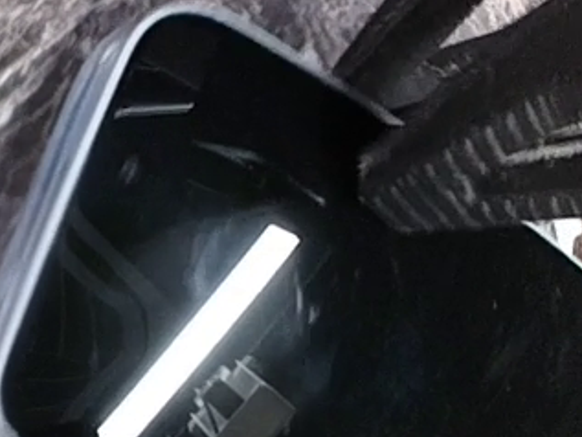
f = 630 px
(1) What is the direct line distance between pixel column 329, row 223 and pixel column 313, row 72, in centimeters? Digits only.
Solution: 2.5
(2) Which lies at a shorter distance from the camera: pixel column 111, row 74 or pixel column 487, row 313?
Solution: pixel column 111, row 74
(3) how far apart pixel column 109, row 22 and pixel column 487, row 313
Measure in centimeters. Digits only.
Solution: 9.0
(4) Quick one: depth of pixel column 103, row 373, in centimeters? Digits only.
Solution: 8.2
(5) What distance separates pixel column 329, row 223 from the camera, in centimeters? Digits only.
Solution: 10.4
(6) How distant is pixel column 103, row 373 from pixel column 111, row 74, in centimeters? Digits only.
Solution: 4.3
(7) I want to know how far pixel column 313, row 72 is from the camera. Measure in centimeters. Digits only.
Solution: 10.2
